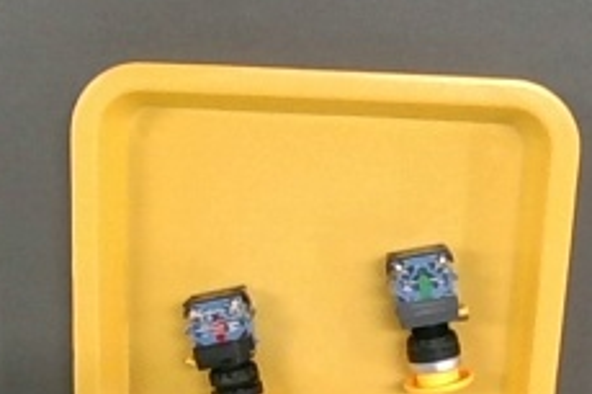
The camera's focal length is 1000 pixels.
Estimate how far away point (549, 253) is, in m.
0.528
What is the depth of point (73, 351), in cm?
55.3
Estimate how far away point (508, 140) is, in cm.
54.0
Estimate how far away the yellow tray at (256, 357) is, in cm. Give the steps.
Actual span ≈ 26.4 cm
Edge pixels: (75, 349), (555, 372)
Span in pixels = sqrt((555 - 75)^2 + (372 - 349)^2) = 481 px
Depth = focal length * actual span / span in pixels = 1000 * 26.4 / 481 = 54.9 cm
